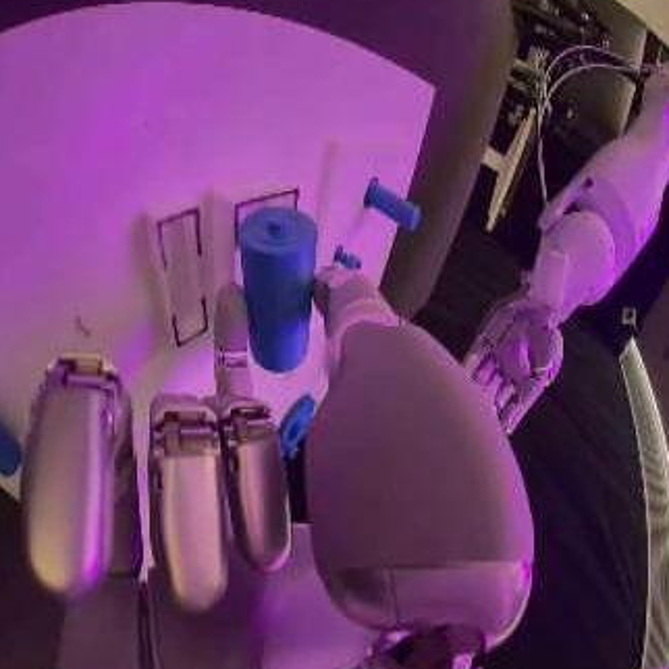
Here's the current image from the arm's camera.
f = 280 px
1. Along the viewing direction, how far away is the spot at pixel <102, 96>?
roughly 61 millimeters
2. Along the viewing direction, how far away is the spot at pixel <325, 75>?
roughly 137 millimeters
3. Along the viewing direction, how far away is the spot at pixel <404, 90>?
roughly 206 millimeters
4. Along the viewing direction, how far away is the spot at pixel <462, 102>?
roughly 329 millimeters
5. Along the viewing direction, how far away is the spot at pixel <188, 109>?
roughly 90 millimeters
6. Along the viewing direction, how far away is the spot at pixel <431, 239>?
roughly 499 millimeters
